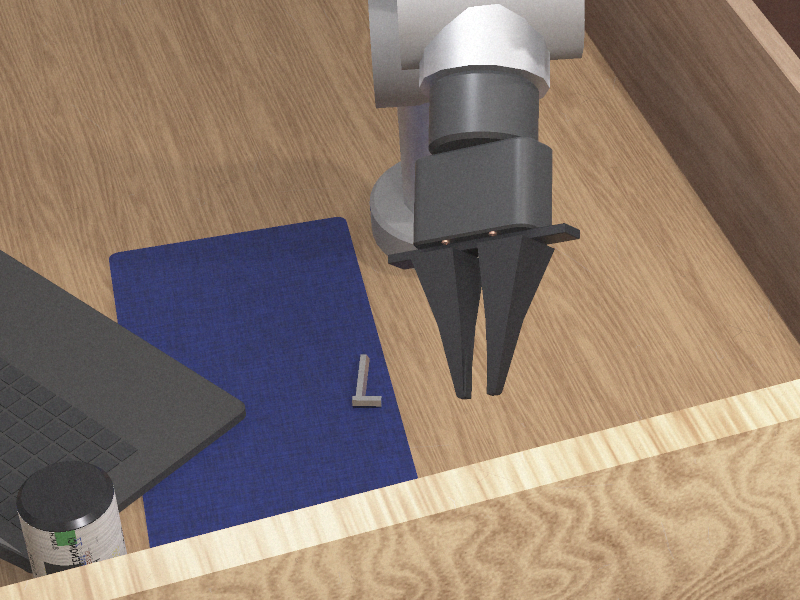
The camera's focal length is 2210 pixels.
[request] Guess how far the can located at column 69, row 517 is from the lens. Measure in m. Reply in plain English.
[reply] Depth: 1.47 m.
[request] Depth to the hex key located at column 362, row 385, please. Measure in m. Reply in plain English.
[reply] About 1.72 m.
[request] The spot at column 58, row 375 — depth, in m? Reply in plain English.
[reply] 1.74 m, roughly.
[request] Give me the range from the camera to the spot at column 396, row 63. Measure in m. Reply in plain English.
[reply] 1.70 m from the camera.
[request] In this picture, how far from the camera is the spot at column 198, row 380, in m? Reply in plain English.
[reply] It's roughly 1.72 m from the lens.
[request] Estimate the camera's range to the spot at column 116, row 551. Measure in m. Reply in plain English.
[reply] I'd say 1.51 m.
